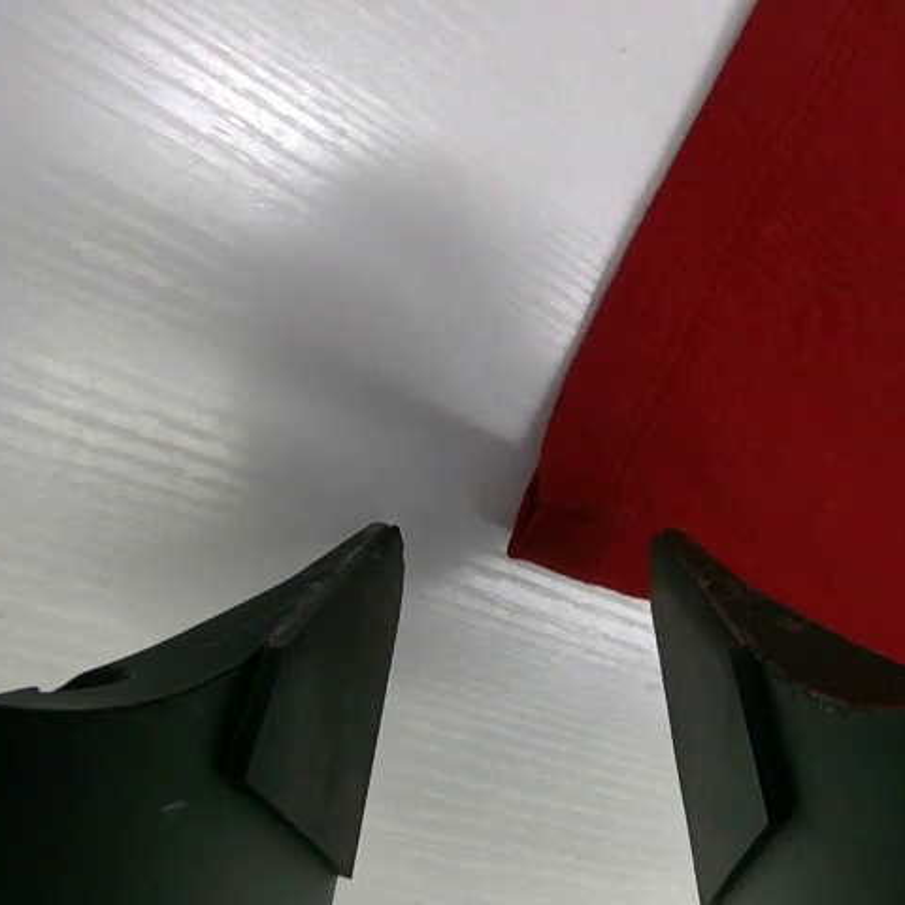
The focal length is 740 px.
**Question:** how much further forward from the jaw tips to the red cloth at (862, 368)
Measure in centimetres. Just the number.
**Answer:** 4.3

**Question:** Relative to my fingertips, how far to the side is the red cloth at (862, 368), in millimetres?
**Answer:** 77 to the right

